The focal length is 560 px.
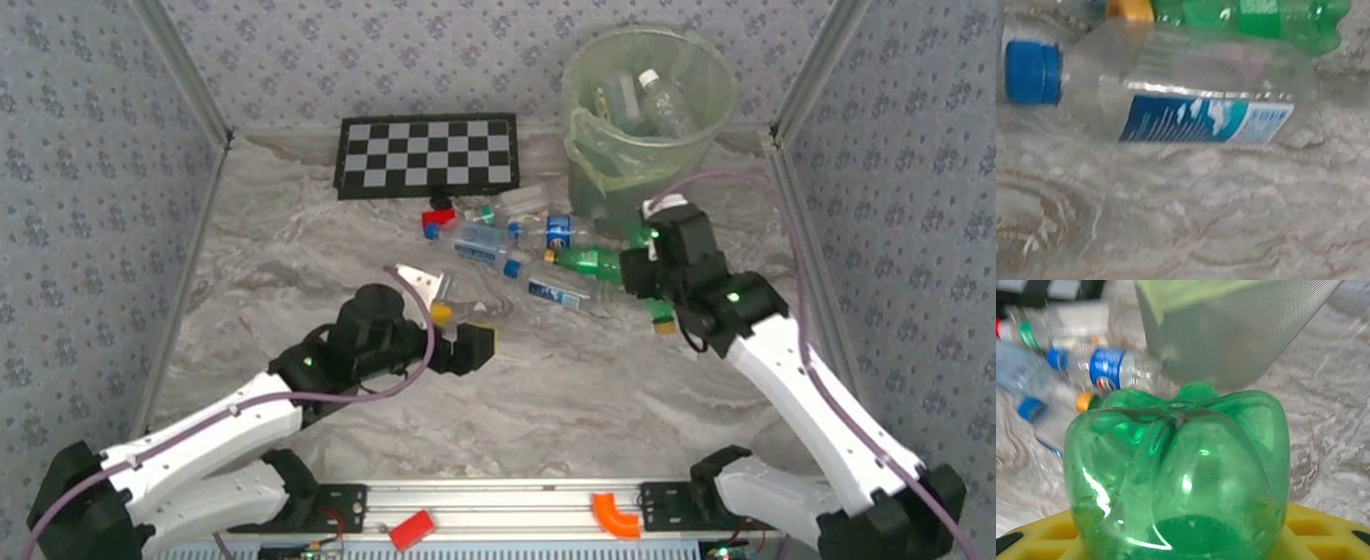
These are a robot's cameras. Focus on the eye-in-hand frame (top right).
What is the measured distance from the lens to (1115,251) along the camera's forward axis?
0.281 meters

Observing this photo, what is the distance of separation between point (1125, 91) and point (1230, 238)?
3.86 inches

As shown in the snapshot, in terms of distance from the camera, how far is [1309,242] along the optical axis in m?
0.321

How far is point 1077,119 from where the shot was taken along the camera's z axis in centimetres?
30.8

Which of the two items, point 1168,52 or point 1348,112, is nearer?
point 1168,52

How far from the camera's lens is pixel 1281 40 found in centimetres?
35.1

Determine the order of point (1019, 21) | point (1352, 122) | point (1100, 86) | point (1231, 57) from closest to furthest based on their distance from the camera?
point (1100, 86) < point (1231, 57) < point (1019, 21) < point (1352, 122)

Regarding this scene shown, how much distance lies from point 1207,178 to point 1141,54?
0.083 meters

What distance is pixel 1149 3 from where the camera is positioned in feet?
1.061

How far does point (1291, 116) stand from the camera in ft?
1.029

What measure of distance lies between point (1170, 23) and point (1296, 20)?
0.085 m

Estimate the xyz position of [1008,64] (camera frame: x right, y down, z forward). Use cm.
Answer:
(-8.0, -3.4, 27.9)

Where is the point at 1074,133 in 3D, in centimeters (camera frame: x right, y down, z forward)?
(-5.7, -0.3, 31.3)

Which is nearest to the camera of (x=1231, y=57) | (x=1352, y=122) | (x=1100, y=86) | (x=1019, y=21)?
(x=1100, y=86)

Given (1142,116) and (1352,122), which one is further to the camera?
(1352,122)

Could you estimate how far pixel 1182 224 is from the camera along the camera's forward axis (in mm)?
301

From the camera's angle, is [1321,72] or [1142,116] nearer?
[1142,116]

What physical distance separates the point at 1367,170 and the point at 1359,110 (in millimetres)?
53

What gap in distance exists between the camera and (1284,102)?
30.5 cm

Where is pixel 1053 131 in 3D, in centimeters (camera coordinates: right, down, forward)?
(-6.7, -0.4, 30.9)

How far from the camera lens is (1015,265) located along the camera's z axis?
26.2cm
